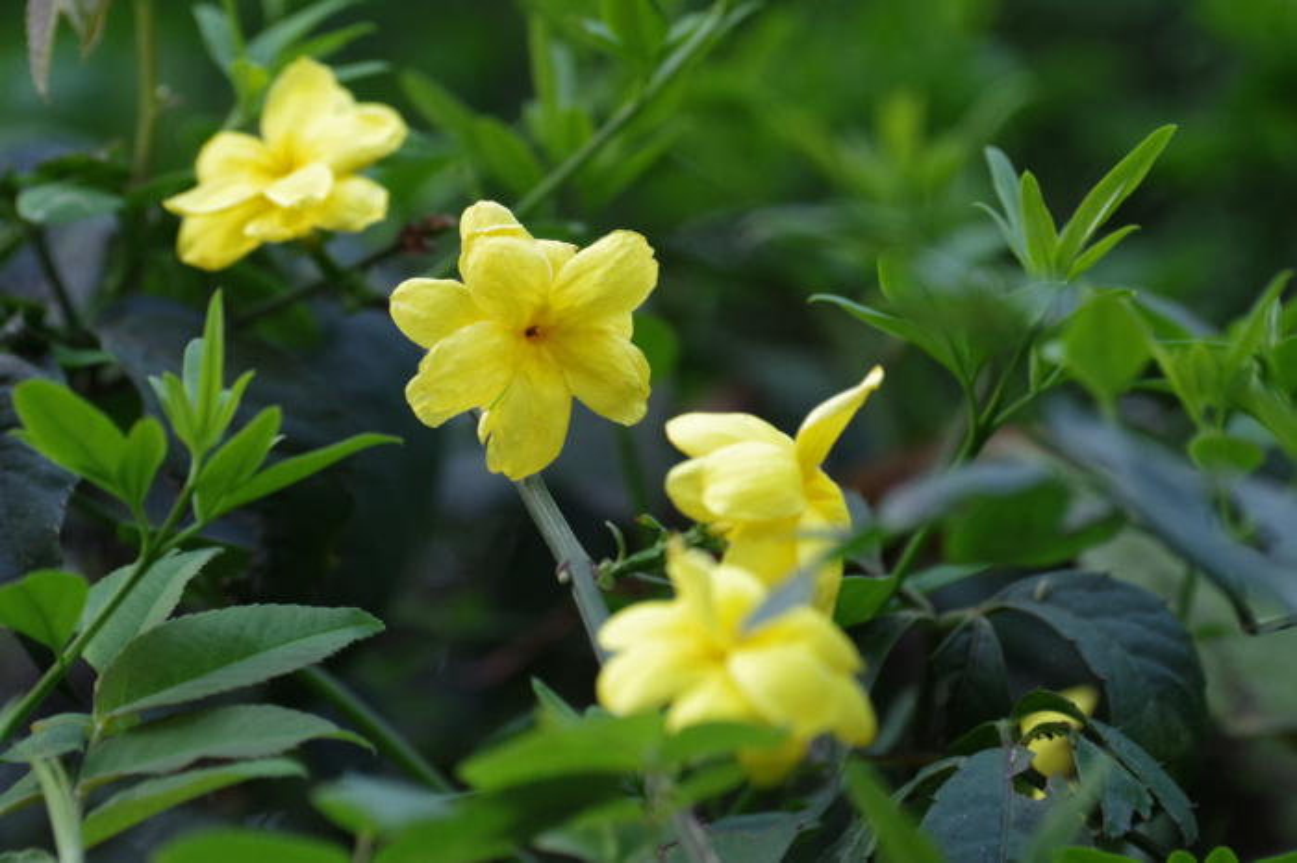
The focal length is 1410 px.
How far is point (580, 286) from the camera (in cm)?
21.8
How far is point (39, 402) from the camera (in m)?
0.182
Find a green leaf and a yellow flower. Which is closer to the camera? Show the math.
Green leaf: at (206, 741), depth ≈ 19.3 cm
Yellow flower: at (528, 336), depth ≈ 22.2 cm
Comparison: 19.3 < 22.2
Closer: green leaf
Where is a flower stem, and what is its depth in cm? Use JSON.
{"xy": [567, 556], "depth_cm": 20.1}
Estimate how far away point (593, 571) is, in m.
0.204
